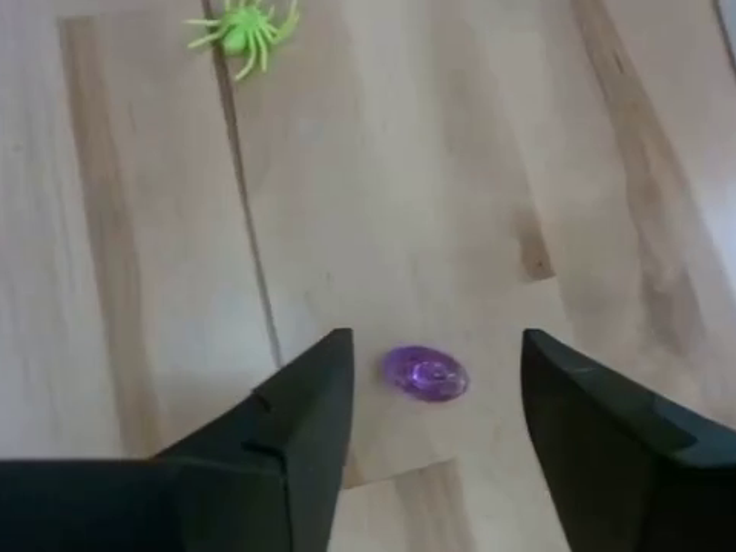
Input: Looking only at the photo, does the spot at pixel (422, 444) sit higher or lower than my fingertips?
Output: Lower.
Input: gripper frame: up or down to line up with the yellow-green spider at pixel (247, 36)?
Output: up
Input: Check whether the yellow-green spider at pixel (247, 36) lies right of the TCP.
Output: Nope.
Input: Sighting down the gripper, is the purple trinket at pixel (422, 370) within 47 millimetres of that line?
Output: Yep.
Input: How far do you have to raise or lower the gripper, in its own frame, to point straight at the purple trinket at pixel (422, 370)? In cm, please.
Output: 2 down
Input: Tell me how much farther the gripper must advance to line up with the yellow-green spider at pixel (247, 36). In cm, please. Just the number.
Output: 7
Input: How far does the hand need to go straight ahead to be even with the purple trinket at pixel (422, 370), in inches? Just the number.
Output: 1
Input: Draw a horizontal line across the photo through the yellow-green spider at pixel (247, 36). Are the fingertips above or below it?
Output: Below.
